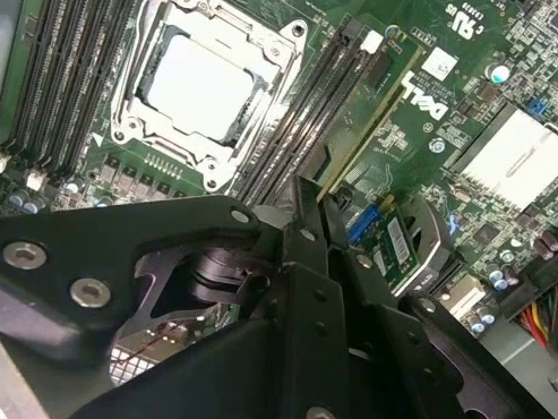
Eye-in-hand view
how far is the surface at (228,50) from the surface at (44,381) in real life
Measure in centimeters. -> around 17.9cm
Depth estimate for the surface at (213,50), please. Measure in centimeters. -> around 21.4cm
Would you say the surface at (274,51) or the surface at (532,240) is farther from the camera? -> the surface at (532,240)
